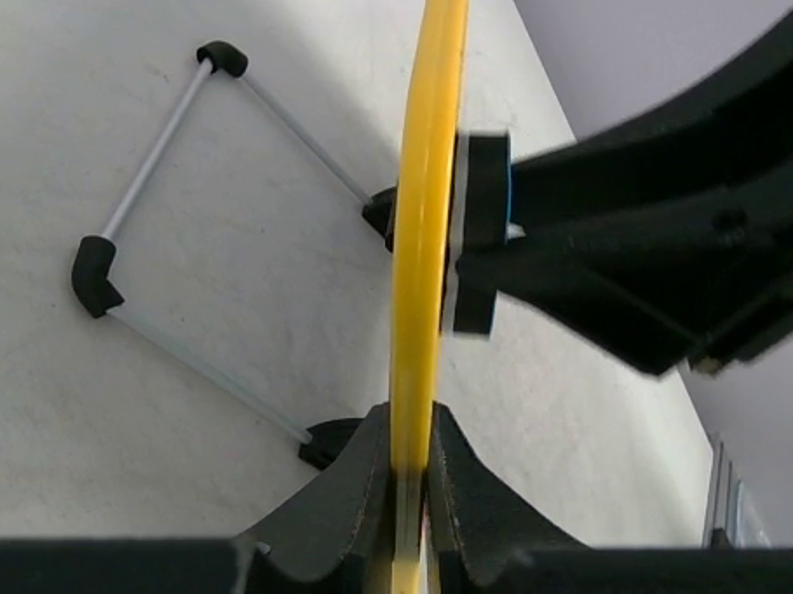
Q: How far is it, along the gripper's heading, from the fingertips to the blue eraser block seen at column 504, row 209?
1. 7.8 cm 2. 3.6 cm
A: 1.
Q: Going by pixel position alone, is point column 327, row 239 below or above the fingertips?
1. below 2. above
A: 2.
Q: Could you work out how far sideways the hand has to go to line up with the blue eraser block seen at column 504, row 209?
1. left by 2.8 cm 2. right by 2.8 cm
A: 2.
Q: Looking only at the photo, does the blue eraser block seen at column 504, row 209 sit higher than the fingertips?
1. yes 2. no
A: 1.
